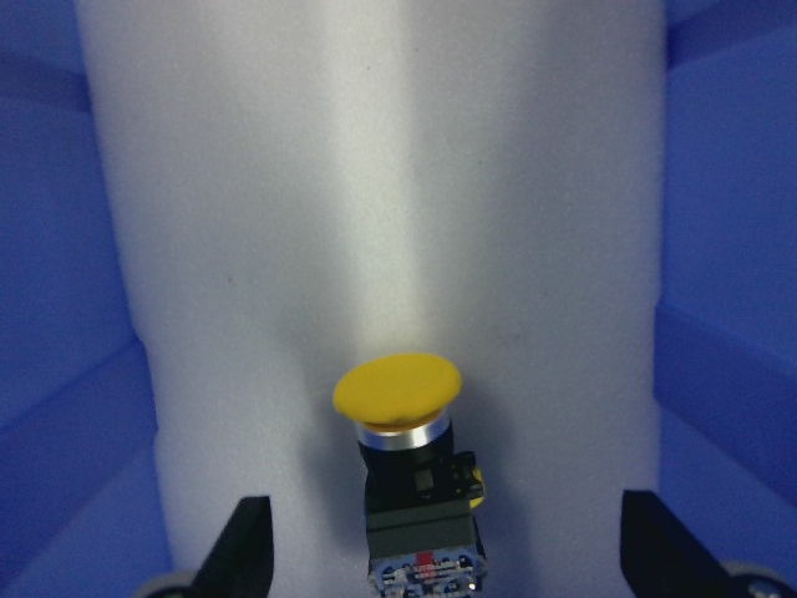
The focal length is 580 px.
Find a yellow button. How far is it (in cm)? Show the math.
Location: (396, 389)
Edges: (335, 389), (460, 389)
Span in the image = 460 - 335 = 125 px
True span: about 3.9 cm
Depth = focal length * true span / span in the image = 580 * 3.9 / 125 = 18.1 cm
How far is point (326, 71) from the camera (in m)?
0.174
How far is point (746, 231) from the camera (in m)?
0.146
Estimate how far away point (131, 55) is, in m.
0.171
